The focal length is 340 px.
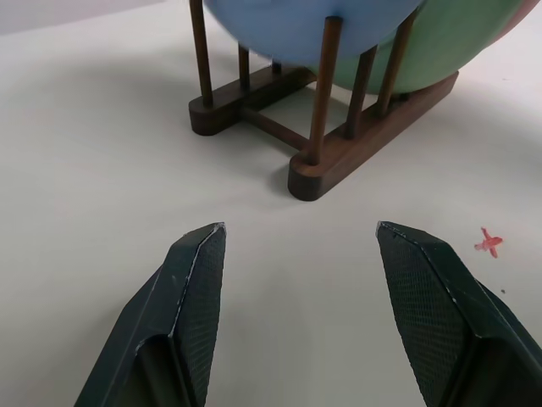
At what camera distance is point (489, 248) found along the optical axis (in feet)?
0.597

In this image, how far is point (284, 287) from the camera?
0.143m

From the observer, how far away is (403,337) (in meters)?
0.087

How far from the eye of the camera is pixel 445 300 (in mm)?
65

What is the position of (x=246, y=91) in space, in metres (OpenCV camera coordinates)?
(-0.020, -0.089, 0.259)

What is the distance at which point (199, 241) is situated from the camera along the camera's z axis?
0.080m

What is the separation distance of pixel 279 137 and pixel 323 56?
86 mm

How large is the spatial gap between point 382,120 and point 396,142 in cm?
2.5

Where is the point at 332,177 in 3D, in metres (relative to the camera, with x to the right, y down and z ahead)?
(0.038, -0.017, 0.208)

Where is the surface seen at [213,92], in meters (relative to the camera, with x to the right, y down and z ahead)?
(-0.044, -0.087, 0.257)

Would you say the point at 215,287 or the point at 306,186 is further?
the point at 306,186

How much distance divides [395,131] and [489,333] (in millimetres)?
218

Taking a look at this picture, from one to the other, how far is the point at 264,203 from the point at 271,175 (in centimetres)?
2.6

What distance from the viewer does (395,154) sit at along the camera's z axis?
0.243m

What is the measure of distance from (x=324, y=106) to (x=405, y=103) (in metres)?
0.113

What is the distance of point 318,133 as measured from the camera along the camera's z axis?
0.618 ft

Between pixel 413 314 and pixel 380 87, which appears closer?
pixel 413 314

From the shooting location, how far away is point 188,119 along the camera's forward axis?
0.857ft

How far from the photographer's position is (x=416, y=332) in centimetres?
7.9

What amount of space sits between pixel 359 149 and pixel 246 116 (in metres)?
0.089

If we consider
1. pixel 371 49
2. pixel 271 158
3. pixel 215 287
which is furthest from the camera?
pixel 271 158

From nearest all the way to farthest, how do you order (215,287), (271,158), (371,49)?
1. (215,287)
2. (371,49)
3. (271,158)

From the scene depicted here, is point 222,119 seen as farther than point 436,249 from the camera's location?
Yes
